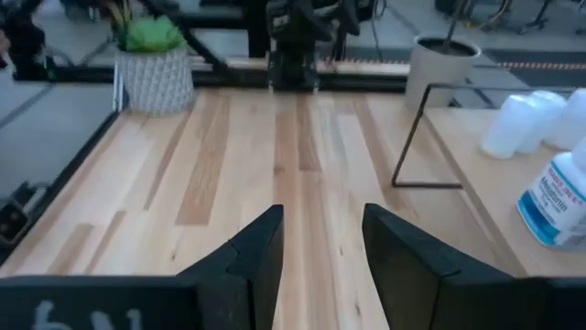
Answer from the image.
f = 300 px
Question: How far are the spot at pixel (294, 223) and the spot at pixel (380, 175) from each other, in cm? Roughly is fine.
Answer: roughly 18 cm

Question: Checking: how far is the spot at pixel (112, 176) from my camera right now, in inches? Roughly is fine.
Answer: It's about 18 in away.

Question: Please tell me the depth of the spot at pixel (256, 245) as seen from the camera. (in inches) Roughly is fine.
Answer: That's 3 in.

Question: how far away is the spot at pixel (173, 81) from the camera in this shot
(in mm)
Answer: 649 mm from the camera.

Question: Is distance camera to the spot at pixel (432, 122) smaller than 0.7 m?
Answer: yep

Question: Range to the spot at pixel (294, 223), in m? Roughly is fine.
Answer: I'd estimate 0.42 m.

